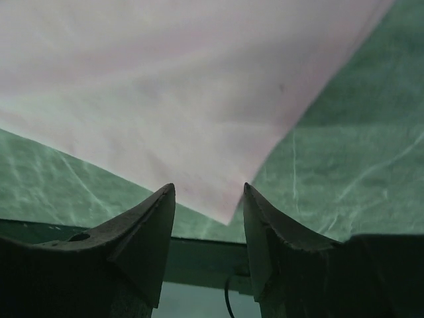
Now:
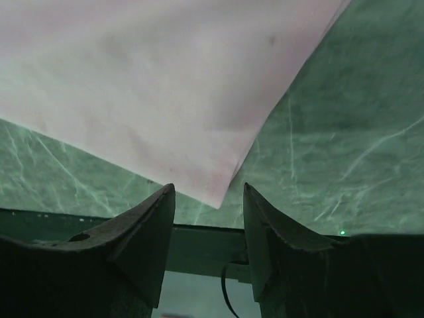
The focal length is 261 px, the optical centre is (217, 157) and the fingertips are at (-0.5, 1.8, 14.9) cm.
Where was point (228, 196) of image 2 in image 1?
[236, 214]
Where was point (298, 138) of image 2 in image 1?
[300, 165]
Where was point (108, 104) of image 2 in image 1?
[134, 131]
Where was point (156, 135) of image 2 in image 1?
[174, 158]
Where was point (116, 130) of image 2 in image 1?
[138, 153]
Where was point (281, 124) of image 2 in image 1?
[286, 153]
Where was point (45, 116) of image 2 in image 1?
[74, 140]
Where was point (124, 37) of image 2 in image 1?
[157, 80]
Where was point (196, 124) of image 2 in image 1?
[211, 150]
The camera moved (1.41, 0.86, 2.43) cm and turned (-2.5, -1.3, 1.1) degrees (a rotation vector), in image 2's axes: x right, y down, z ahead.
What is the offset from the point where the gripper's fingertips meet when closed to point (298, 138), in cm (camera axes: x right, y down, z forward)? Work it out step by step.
Same point in image 1: (300, 165)
Lens distortion: small
Corrected for the turn = (300, 165) rotated by (2.5, 1.3, -1.1) degrees = (307, 152)
Disparity in y = 152 - 138 = 14 px
Pixels from centre = 152 - 157 = -5 px
Depth = (focal length · move down - pixels from centre · move ahead) / disparity = (261 · 0.86 - (-5) · 2.43) / 14 = (224.46 - (-12.15)) / 14 = 236.61 / 14 = 16.9 cm
Right of the camera = (x - centre x) · depth / focal length = (298 - 217) · 16.9 / 261 = 5.2 cm
Down from the camera = (y - centre y) · depth / focal length = (138 - 157) · 16.9 / 261 = -1.2 cm
From the fingertips = (right, down, depth) - fingertips = (5.2, -1.2, 16.9) - (-0.5, 1.8, 14.9) = (5.7, -3.0, 2.0) cm
Between the fingers? no
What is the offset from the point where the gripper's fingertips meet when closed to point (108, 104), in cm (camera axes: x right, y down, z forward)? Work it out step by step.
Same point in image 1: (134, 131)
Lens distortion: small
Corrected for the turn = (134, 131) rotated by (2.5, 1.3, -1.1) degrees = (139, 121)
Disparity in x = 139 - 108 = 31 px
Pixels from centre = 139 - 217 = -78 px
Depth = (focal length · move right - pixels from centre · move ahead) / disparity = (261 · 1.41 - (-78) · 2.43) / 31 = (368.01 - (-189.54)) / 31 = 557.55 / 31 = 18.0 cm
Right of the camera = (x - centre x) · depth / focal length = (108 - 217) · 18.0 / 261 = -7.5 cm
Down from the camera = (y - centre y) · depth / focal length = (104 - 157) · 18.0 / 261 = -3.7 cm
From the fingertips = (right, down, depth) - fingertips = (-7.5, -3.7, 18.0) - (-0.5, 1.8, 14.9) = (-7.0, -5.5, 3.1) cm
Between the fingers? no
